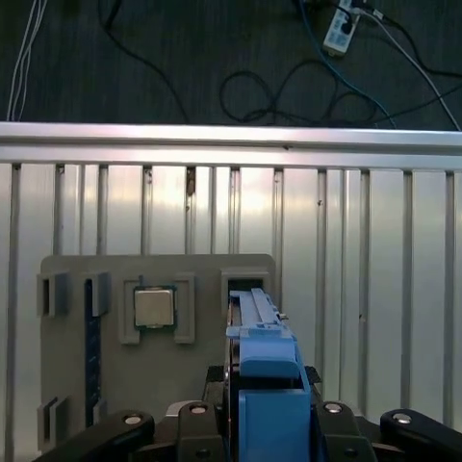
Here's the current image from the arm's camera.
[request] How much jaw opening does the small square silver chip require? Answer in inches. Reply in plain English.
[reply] The true width of the small square silver chip is 1.3 inches.
